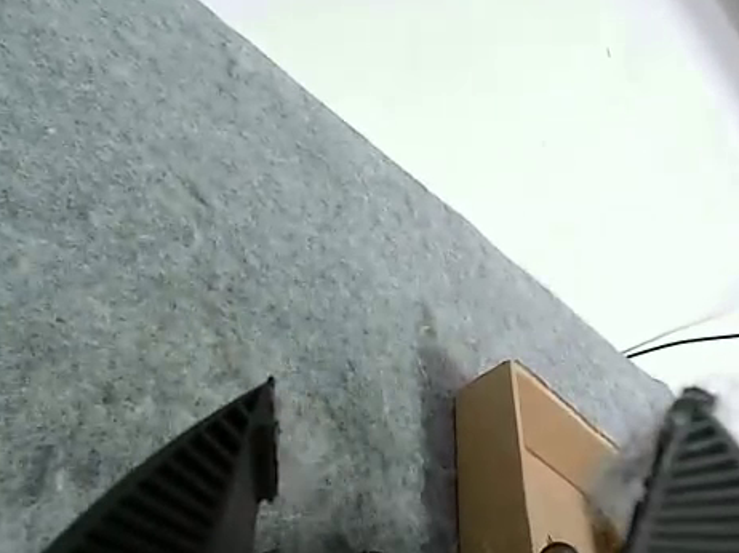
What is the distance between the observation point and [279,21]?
17.32 inches

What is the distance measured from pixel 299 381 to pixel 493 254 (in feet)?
1.02

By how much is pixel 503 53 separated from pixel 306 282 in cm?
22.5

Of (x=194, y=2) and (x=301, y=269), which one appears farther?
(x=194, y=2)

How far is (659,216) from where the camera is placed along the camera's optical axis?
606mm

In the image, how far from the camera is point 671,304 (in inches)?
27.29

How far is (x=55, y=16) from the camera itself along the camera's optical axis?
30.9cm

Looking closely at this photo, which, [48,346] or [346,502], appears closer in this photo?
[48,346]

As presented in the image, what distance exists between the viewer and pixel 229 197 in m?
0.34

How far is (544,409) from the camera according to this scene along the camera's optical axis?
16.11 inches

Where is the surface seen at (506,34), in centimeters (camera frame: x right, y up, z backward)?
(8.5, 15.2, -46.8)

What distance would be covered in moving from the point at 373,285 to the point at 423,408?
7.4 cm

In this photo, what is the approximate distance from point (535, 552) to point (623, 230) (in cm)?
37.1

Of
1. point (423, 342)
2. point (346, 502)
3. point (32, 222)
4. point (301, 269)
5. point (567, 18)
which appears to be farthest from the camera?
point (567, 18)

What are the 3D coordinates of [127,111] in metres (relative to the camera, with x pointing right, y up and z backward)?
(-0.106, 0.073, -0.312)

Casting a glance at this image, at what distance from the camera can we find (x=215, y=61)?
398mm

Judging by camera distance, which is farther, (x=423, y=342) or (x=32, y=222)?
(x=423, y=342)

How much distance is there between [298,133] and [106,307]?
0.21 m

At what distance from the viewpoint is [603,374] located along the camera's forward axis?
645 millimetres

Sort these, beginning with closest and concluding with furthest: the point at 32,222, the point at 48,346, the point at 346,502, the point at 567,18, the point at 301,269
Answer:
the point at 48,346 → the point at 32,222 → the point at 346,502 → the point at 301,269 → the point at 567,18

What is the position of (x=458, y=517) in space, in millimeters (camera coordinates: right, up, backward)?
(42, -115, -345)

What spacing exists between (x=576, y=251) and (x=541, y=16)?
224mm

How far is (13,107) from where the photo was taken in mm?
261
